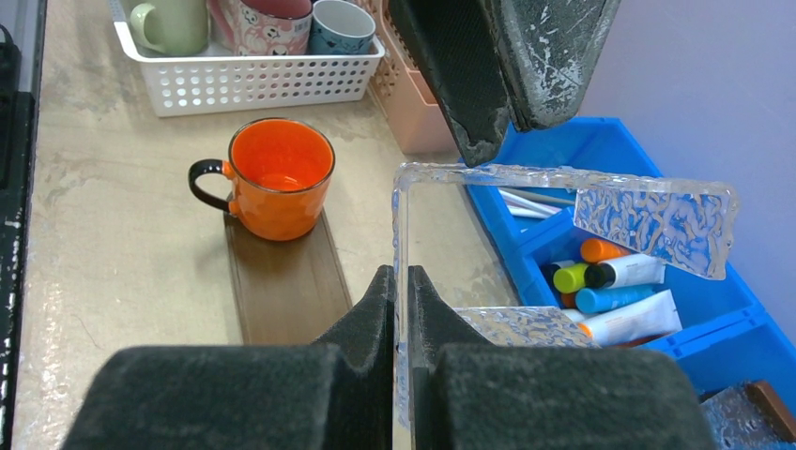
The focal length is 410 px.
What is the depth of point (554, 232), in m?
0.439
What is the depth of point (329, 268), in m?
0.404
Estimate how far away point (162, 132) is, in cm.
46.0
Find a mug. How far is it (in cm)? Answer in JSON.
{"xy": [277, 168], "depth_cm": 41.3}
